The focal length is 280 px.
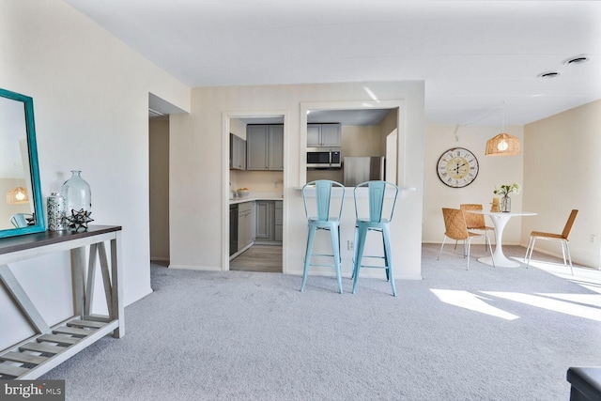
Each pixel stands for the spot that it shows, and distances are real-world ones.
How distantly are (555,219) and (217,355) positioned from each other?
227 inches

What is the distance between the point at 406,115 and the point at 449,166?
2988 mm

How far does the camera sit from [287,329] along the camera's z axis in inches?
85.5

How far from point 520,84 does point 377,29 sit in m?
2.40

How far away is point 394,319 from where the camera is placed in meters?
2.35

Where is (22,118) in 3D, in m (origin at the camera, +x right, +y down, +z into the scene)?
(-1.69, -0.50, 1.68)

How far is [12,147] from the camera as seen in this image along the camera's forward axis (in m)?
1.61

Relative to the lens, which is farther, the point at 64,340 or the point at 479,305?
the point at 479,305

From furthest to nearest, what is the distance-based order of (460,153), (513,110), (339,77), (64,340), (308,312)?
(460,153), (513,110), (339,77), (308,312), (64,340)

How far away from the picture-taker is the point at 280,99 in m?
3.58

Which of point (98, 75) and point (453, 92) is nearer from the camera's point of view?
point (98, 75)

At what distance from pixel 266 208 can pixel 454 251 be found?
359cm

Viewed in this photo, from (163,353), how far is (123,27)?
2.54 m

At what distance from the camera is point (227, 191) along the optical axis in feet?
12.1

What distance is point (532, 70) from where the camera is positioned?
3025mm

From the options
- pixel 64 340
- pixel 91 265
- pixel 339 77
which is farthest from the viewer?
pixel 339 77

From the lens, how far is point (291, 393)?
4.89ft

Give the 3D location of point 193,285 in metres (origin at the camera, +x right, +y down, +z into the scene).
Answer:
(-1.20, 0.96, 3.13)

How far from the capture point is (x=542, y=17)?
6.76 feet

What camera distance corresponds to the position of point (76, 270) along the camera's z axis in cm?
205

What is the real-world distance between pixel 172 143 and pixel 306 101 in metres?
1.88

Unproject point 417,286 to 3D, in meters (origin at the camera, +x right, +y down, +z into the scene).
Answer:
(1.33, 0.99, 3.16)
